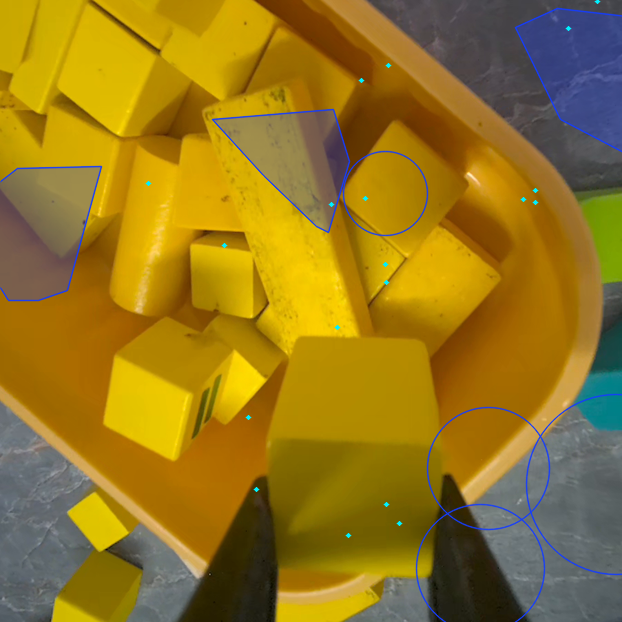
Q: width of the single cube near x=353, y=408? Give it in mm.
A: 31 millimetres.
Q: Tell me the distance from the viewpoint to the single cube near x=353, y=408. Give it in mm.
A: 87 millimetres.
